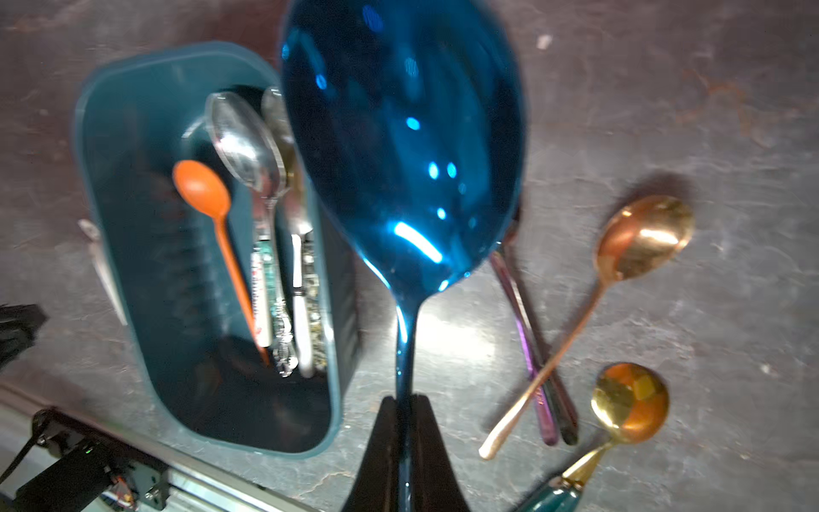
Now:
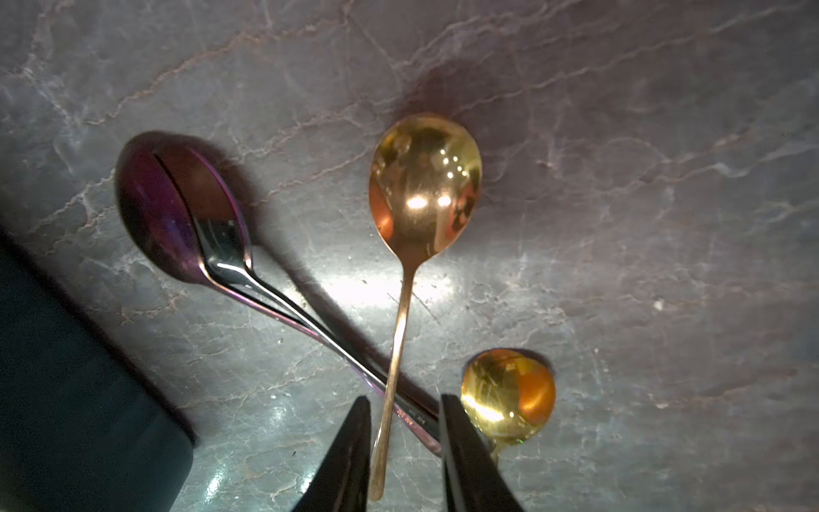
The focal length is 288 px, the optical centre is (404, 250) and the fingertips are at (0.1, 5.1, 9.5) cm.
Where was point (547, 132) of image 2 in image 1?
[726, 229]
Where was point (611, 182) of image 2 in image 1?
[757, 272]
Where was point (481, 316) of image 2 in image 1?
[631, 334]
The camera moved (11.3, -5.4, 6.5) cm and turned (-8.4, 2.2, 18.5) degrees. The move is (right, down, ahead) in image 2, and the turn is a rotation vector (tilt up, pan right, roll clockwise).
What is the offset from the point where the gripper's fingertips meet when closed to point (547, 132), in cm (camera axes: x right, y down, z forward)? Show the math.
Match in image 1: (726, 229)
Lens distortion: small
Without the rotation = (726, 229) rotated by (8.4, -2.2, -18.5) degrees = (687, 87)
Disparity in x = 687 − 547 = 140 px
Pixels from centre = 687 − 404 = 283 px
Depth = (focal length × move right − pixels from centre × move ahead) ÷ disparity = (288 × 11.3 − 283 × 6.5) ÷ 140 = (3254.4 − 1839.5) ÷ 140 = 1414.9 ÷ 140 = 10.1 cm
Right of the camera ≈ 5.0 cm
Down from the camera ≈ -3.9 cm
Offset = (right, down, depth) − fingertips = (5.0, -3.9, 10.1) − (0.1, 5.1, 9.5) = (4.9, -9.0, 0.6) cm
Between the fingers? no
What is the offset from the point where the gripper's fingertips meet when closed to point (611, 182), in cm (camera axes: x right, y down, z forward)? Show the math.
Match in image 1: (757, 272)
Lens distortion: small
Without the rotation = (757, 272) rotated by (8.4, -2.2, -18.5) degrees = (722, 121)
Disparity in x = 722 − 611 = 111 px
Pixels from centre = 722 − 404 = 318 px
Depth = (focal length × move right − pixels from centre × move ahead) ÷ disparity = (288 × 11.3 − 318 × 6.5) ÷ 111 = (3254.4 − 2067) ÷ 111 = 1187.4 ÷ 111 = 10.7 cm
Right of the camera ≈ 7.7 cm
Down from the camera ≈ -2.3 cm
Offset = (right, down, depth) − fingertips = (7.7, -2.3, 10.7) − (0.1, 5.1, 9.5) = (7.6, -7.4, 1.2) cm
Between the fingers? no
